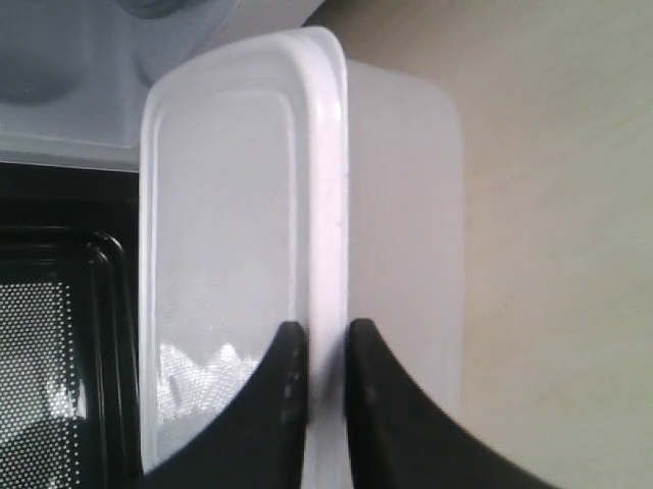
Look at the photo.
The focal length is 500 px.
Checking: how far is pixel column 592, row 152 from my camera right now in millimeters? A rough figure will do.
140 mm

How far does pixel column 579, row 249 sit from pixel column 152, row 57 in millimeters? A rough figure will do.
234 mm

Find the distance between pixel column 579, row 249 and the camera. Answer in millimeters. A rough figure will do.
143 mm

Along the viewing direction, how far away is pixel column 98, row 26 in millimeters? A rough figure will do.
310 mm

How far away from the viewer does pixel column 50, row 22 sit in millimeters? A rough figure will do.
310 mm

